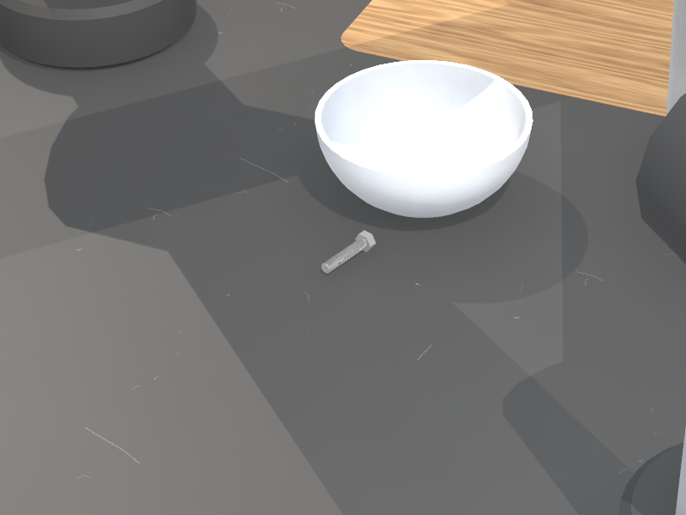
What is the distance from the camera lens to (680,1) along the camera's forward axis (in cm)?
79.1

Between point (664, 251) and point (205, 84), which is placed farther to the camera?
point (205, 84)

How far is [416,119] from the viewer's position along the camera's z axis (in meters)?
0.90

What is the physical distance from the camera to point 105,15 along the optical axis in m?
0.95

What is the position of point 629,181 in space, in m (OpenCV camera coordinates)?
(0.132, -0.035, 0.883)

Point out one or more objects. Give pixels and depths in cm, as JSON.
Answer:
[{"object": "bolt", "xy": [351, 251], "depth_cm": 83.4}]

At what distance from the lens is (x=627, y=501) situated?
66.6 cm

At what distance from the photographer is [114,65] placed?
971mm

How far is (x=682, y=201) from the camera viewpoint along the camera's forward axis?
579 millimetres

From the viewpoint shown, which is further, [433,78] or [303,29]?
[303,29]

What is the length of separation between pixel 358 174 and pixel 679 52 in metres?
0.15

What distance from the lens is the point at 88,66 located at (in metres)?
0.97

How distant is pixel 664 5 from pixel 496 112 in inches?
6.91

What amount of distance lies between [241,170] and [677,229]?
0.35 meters

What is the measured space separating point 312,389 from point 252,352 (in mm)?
35

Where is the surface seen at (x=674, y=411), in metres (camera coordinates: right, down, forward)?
(0.130, 0.061, 0.754)

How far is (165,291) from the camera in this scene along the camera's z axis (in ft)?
2.70

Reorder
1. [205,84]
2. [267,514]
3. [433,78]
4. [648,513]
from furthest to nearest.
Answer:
[205,84], [433,78], [267,514], [648,513]
